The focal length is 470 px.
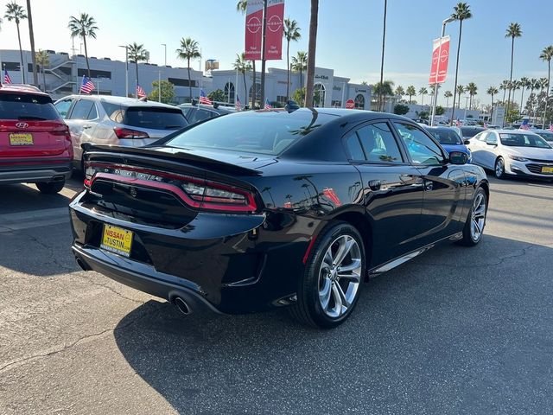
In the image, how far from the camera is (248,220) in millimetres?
2684

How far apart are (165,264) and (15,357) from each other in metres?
1.10

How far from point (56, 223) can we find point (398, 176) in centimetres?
444

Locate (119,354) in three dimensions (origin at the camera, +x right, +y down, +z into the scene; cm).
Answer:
(-99, 93, 296)

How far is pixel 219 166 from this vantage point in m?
2.78

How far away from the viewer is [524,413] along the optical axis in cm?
250

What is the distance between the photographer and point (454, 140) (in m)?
14.3

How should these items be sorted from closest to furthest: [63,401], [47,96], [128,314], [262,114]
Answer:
1. [63,401]
2. [128,314]
3. [262,114]
4. [47,96]

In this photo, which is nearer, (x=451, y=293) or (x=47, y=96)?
(x=451, y=293)

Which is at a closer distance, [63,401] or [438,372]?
[63,401]

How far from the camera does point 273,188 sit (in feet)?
9.22

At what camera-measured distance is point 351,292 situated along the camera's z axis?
11.8ft

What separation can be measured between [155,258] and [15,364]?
1.03 metres

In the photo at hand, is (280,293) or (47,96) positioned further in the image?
(47,96)

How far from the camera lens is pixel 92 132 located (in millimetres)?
8344

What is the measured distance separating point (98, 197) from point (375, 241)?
7.02 feet

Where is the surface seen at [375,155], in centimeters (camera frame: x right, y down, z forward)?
(83, -44, 394)

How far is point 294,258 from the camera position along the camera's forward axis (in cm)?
295

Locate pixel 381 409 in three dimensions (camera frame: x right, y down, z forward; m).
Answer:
(0.56, 1.08, 2.49)

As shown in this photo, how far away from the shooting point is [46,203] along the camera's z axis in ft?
23.6

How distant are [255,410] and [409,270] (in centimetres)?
285

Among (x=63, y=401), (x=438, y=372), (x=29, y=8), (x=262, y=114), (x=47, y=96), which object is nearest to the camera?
(x=63, y=401)

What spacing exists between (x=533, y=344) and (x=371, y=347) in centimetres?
119
